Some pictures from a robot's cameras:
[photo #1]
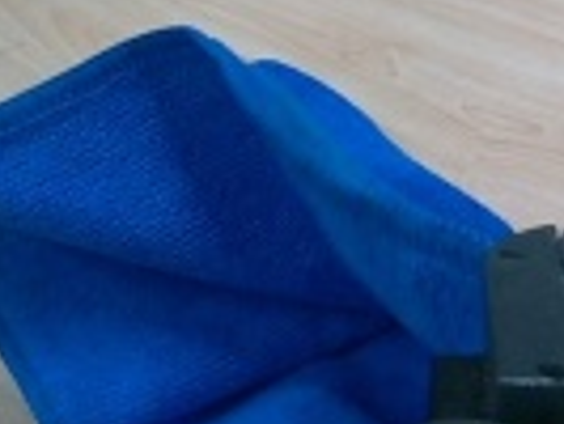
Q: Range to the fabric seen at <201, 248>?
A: about 23.1 cm
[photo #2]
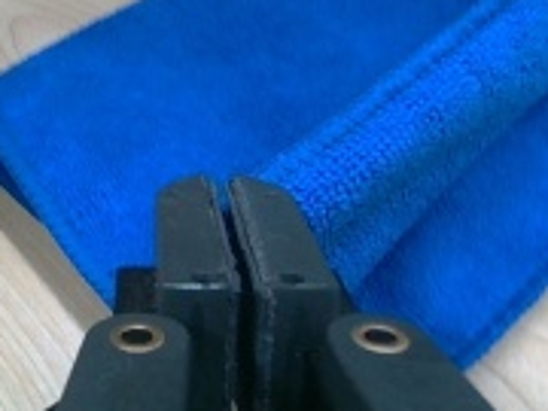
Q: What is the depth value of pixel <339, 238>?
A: about 13.5 cm
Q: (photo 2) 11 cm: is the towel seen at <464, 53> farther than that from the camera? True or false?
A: true
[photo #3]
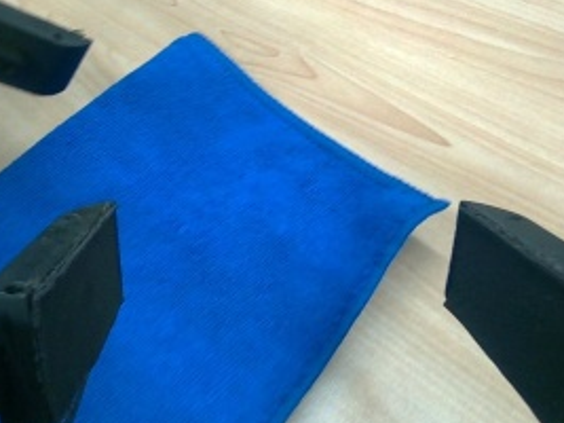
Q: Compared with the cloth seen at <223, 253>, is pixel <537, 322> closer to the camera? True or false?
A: true
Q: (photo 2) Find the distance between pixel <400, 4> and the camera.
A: about 22.7 cm
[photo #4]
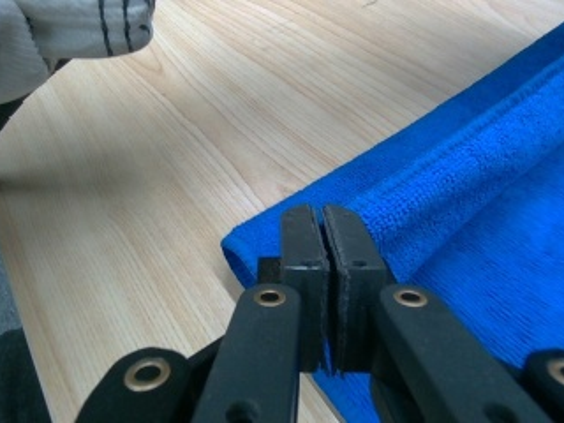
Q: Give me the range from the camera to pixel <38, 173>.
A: about 21.6 cm
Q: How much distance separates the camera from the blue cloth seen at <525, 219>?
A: about 17.3 cm
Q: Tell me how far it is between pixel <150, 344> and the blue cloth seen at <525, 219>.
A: about 17.2 cm
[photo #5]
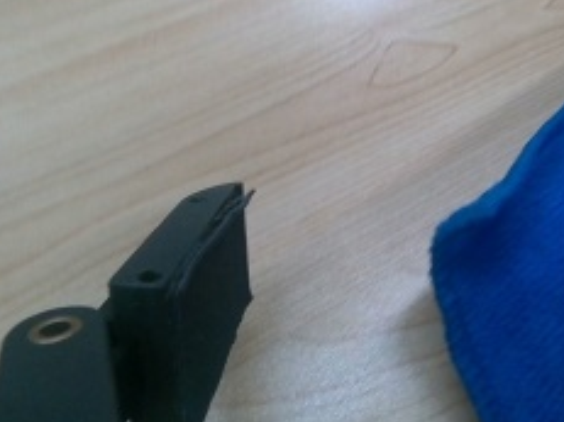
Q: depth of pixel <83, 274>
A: about 12.8 cm
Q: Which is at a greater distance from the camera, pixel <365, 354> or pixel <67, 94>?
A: pixel <67, 94>
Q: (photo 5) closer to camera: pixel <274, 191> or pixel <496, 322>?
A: pixel <496, 322>
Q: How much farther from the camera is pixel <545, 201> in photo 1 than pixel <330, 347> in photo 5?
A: 20.5 cm
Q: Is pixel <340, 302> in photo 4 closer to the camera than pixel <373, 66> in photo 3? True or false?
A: true
